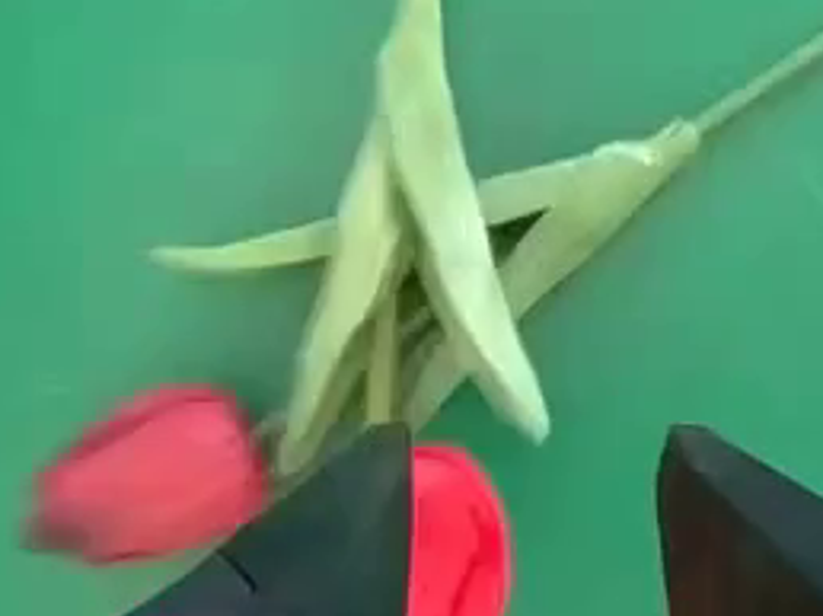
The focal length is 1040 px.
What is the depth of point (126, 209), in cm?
23.2
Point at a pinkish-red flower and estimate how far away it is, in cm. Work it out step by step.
Location: (161, 483)
Opposite edges: (34, 504), (257, 448)
Span in pixels = sqrt((257 - 34)**2 + (504 - 448)**2) = 230 px
Actual span ~ 4.5 cm
Depth = focal length * actual span / span in pixels = 1040 * 4.5 / 230 = 20.3 cm
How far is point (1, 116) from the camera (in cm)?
23.3
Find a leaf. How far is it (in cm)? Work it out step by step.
Location: (416, 100)
Opposite edges: (398, 10), (499, 409)
Span in pixels = sqrt((499 - 398)**2 + (409 - 10)**2) = 412 px
Actual span ~ 8.5 cm
Depth = focal length * actual span / span in pixels = 1040 * 8.5 / 412 = 21.5 cm
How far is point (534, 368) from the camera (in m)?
0.230
